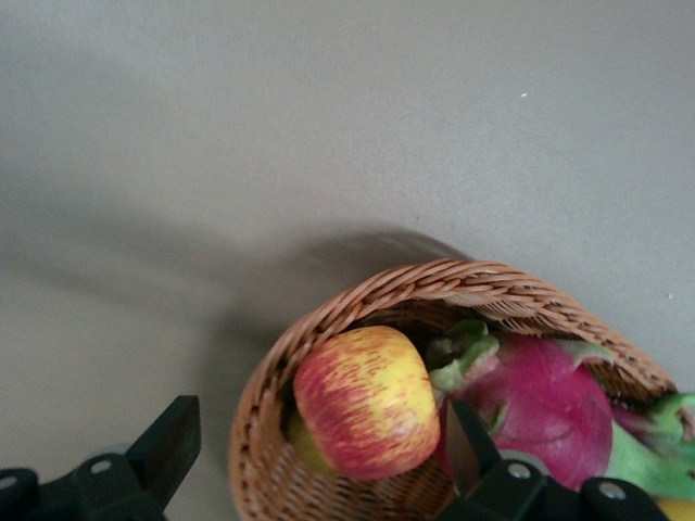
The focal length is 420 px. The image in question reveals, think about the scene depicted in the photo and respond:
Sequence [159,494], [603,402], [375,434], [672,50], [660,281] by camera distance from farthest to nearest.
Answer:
[660,281] → [672,50] → [603,402] → [375,434] → [159,494]

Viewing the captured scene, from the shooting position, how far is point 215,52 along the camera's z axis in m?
0.231

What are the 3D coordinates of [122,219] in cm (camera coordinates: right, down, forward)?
(-13.5, -2.7, 24.8)

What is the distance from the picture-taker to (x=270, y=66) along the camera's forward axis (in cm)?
23.8

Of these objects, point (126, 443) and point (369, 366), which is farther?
point (126, 443)

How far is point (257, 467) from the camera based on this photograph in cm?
24.3

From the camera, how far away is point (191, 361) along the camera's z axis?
0.281 metres

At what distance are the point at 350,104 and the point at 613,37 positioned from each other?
17.8 cm

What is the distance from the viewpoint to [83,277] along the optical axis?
0.830ft

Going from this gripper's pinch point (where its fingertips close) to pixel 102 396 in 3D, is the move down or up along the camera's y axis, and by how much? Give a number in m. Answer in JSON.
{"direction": "down", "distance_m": 0.025}

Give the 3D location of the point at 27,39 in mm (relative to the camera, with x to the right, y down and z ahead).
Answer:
(-166, -116, 215)

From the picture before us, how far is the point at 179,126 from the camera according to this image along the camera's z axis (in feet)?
0.784

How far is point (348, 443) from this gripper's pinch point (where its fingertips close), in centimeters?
2.6

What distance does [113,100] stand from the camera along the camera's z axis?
0.229 m

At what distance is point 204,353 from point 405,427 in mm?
156

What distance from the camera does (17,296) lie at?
249 millimetres

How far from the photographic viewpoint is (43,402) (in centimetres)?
27.1

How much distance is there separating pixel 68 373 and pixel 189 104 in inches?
7.37

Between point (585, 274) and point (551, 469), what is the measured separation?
0.546 ft

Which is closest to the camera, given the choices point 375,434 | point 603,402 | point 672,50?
point 375,434

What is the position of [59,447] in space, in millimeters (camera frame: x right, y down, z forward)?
(-197, 123, 281)

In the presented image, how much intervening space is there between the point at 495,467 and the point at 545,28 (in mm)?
264

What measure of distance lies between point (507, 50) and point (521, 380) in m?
0.198

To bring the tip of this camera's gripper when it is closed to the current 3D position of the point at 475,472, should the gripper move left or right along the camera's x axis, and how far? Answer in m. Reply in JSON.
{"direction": "right", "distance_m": 0.045}

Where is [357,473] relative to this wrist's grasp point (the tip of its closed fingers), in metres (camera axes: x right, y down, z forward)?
(0.013, 0.033, 0.028)

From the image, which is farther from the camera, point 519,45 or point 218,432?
point 218,432

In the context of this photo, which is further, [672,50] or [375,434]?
[672,50]
